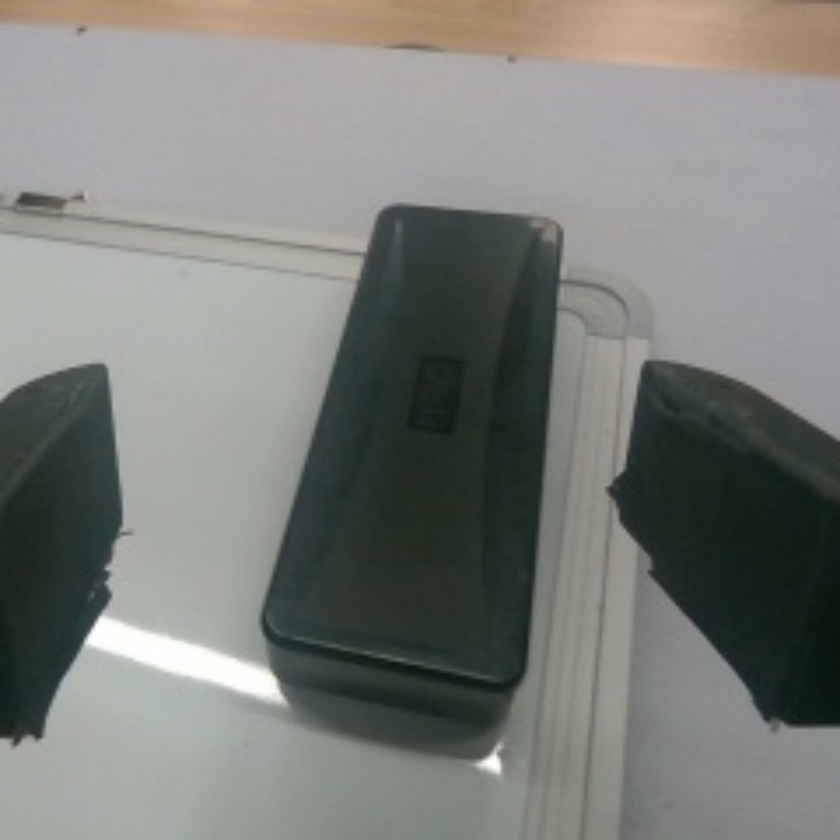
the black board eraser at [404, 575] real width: 4.8 cm
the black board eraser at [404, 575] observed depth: 14.7 cm
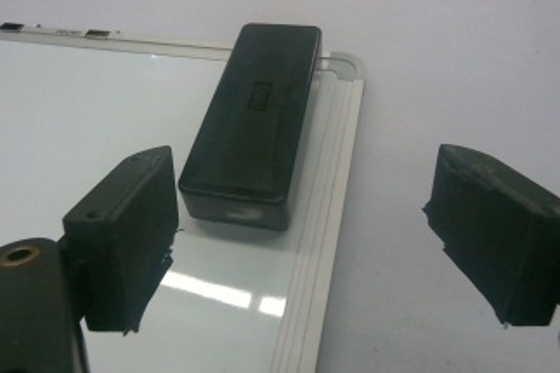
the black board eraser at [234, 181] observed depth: 16.7 cm
